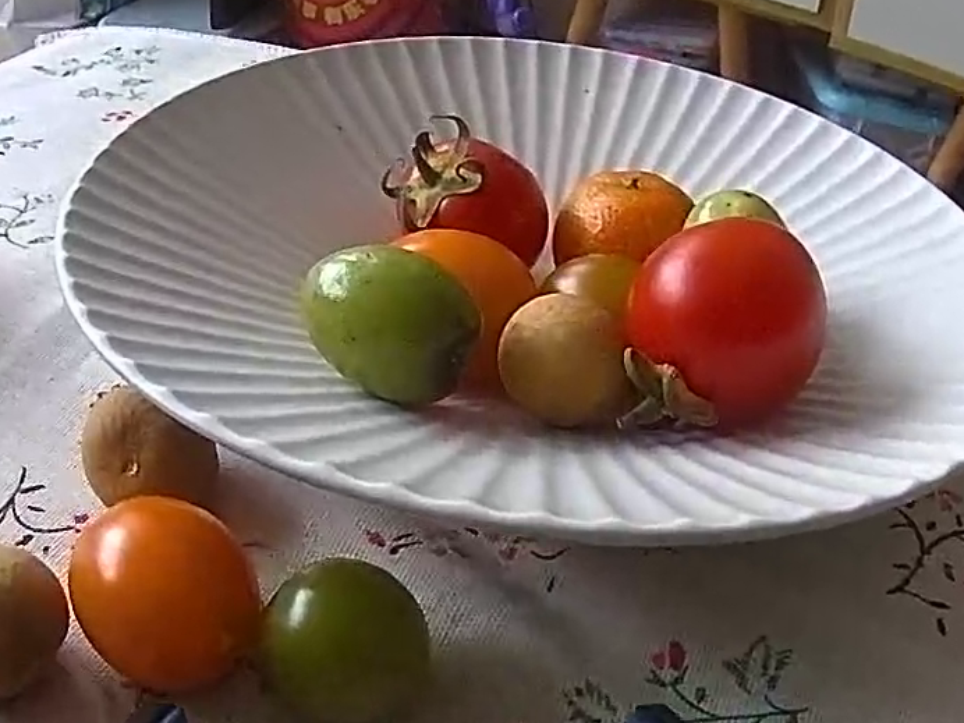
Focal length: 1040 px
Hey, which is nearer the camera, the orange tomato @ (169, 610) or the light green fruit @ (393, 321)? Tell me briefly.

Closer: the orange tomato

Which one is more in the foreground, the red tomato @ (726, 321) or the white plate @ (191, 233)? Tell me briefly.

Looks like the red tomato.

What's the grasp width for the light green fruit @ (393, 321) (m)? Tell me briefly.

Around 0.034 m, I'd say.

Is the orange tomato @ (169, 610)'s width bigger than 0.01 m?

Yes.

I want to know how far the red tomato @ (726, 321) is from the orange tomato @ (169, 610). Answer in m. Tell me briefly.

Best guess: 0.106 m.

